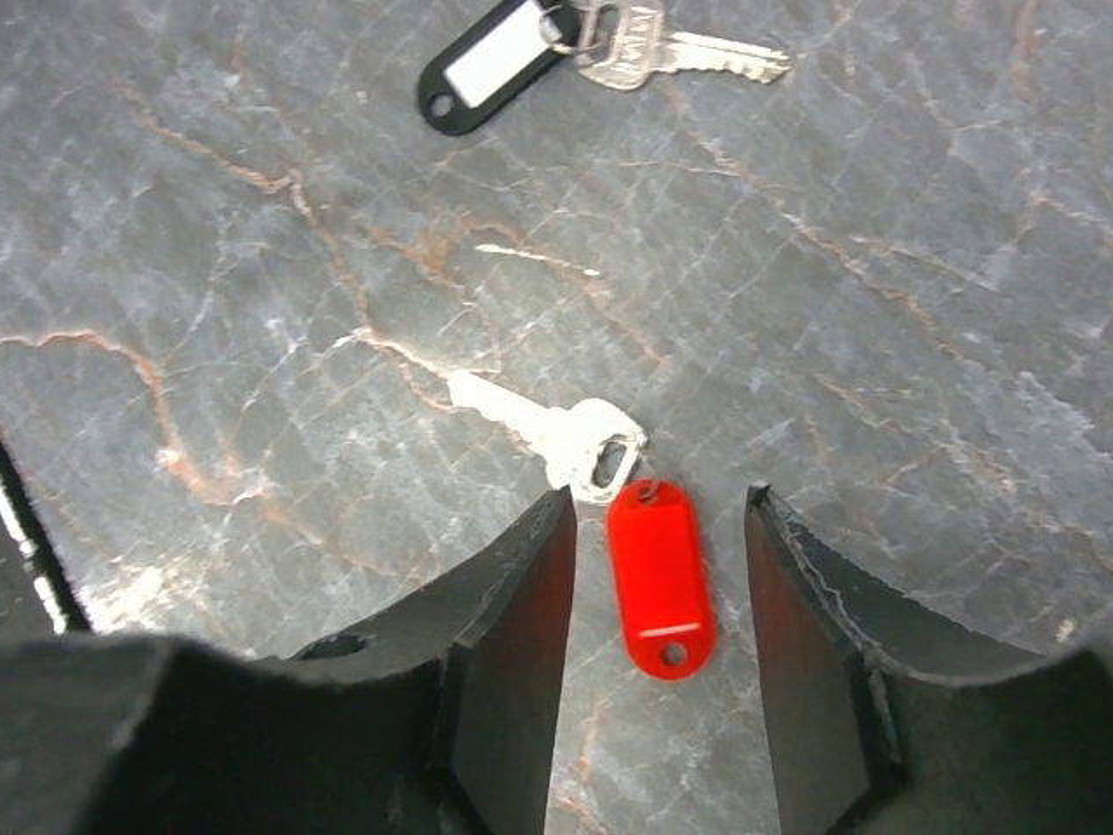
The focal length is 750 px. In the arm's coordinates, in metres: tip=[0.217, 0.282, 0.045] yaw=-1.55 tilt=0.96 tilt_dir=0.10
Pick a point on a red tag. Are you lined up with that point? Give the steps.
Red tag: at (663, 595)
Spot straight below the gripper: (675, 498)
Error right in the image ≈ -0.003 m
Error up in the image ≈ -0.023 m
Image right, in the arm's axes = (cos(yaw), sin(yaw)) = (cos(-1.55), sin(-1.55)) = (0.021, -1.000)
Image up, in the arm's axes = (-sin(yaw), cos(yaw)) = (1.000, 0.021)
Move = error right × image right + error up × image up = -0.003 × (0.021, -1.000) + (-0.023) × (1.000, 0.021) = (-0.023, 0.003) m
Target = tip + move = (0.217, 0.282) + (-0.023, 0.003) = (0.194, 0.285) m
Distance to move = √((-0.023)² + 0.003²) = 0.023 m
Lined up (within 0.02 m)? 0.023 ≥ 0.02, so no
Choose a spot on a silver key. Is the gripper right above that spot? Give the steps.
Silver key: at (647, 51)
Spot straight below the gripper: (675, 498)
Error right in the image ≈ -0.007 m
Error up in the image ≈ 0.112 m
Image right, in the arm's axes = (cos(yaw), sin(yaw)) = (cos(-1.55), sin(-1.55)) = (0.021, -1.000)
Image up, in the arm's axes = (-sin(yaw), cos(yaw)) = (1.000, 0.021)
Move = error right × image right + error up × image up = -0.007 × (0.021, -1.000) + 0.112 × (1.000, 0.021) = (0.112, 0.009) m
Target = tip + move = (0.217, 0.282) + (0.112, 0.009) = (0.329, 0.291) m
Distance to move = √(0.112² + 0.009²) = 0.112 m
Lined up (within 0.02 m)? 0.112 ≥ 0.02, so no
